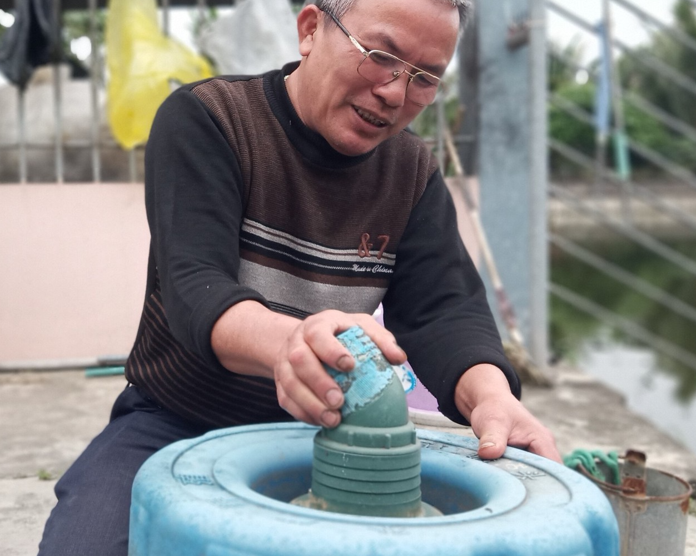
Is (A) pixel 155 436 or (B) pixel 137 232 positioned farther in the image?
(B) pixel 137 232

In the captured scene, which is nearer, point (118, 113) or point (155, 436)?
point (155, 436)

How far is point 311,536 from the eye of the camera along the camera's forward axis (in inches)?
39.6

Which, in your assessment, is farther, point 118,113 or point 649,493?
point 118,113

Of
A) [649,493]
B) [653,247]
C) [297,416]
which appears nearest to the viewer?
[297,416]

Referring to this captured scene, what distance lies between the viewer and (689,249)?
23.3m

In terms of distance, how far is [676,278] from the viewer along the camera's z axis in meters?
19.9

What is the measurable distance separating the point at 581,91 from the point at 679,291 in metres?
8.60

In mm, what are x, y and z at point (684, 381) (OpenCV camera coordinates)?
(4071, 1259, 11356)

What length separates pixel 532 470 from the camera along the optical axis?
4.33 ft

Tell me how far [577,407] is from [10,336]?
295 cm

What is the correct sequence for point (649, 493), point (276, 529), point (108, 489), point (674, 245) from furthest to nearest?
1. point (674, 245)
2. point (649, 493)
3. point (108, 489)
4. point (276, 529)

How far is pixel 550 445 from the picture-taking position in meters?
1.52

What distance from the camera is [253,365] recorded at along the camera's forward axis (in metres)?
1.31

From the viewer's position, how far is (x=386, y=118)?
1.65 metres

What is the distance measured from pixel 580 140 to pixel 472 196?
20.2m

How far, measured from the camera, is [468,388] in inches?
63.2

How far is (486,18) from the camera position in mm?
5106

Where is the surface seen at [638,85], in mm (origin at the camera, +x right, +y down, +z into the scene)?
(7811, -5183, 25481)

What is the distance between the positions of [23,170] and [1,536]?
2.77 meters

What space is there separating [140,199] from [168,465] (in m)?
3.90

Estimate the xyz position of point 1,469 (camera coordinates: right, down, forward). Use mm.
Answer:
(-1216, 672, 3358)

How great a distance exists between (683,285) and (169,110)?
18.9 m
